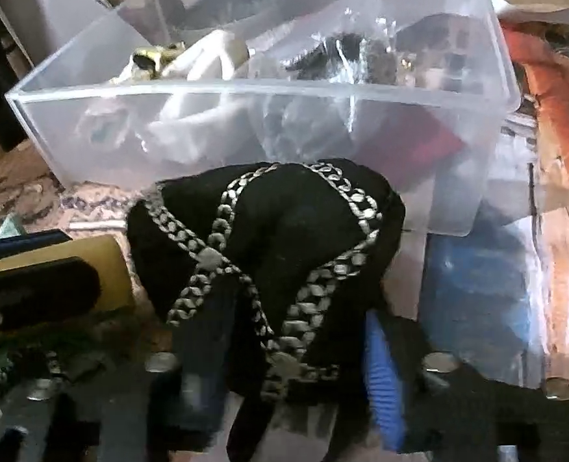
1. Seen from the camera, which is farther off, the spot at (319, 164) or the spot at (429, 374)?
A. the spot at (319, 164)
B. the spot at (429, 374)
A.
2. At what distance from the camera does the spot at (565, 119) appear?
A. 0.37 m
B. 1.38 m
C. 0.20 m
D. 0.72 m
C.
3. How far is the spot at (221, 253) from the spot at (76, 225)?
A. 0.35 m
B. 0.22 m
C. 0.14 m
C.
4. The spot at (195, 419) is less than 0.2 m from camera, true?
A. Yes
B. No
A.
5. How far back from the lens is the spot at (76, 225)?
A. 0.13 m
B. 0.22 m
B.
6. Camera distance of the spot at (221, 253)?
A. 0.08 m
B. 0.12 m
B.
